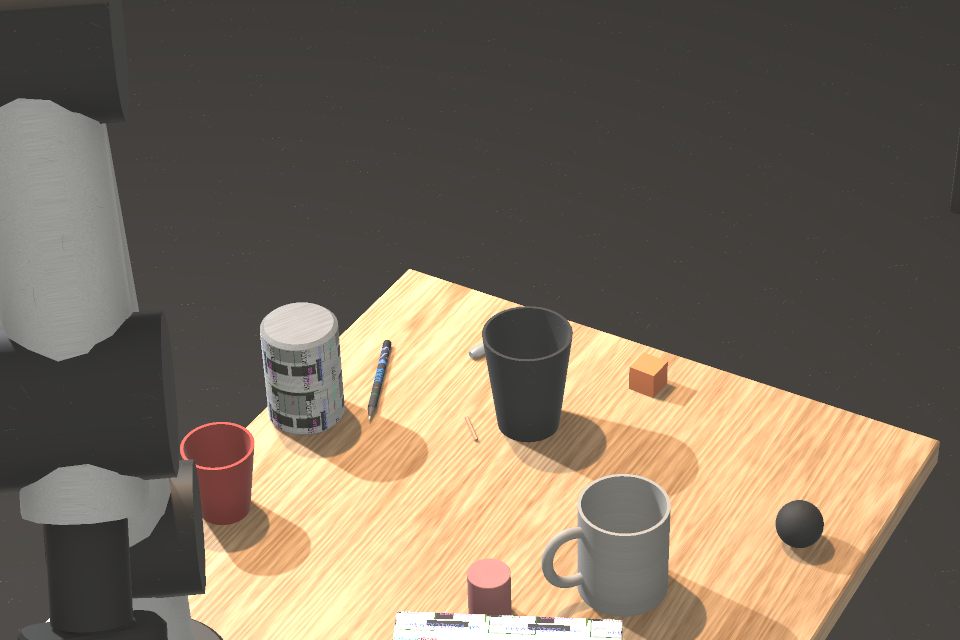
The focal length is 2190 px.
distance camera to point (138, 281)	12 ft
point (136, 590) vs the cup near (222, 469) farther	The cup near (222, 469)
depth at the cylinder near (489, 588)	6 ft
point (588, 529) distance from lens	6 ft
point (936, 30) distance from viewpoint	14 ft
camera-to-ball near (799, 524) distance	6 ft
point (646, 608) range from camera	6 ft
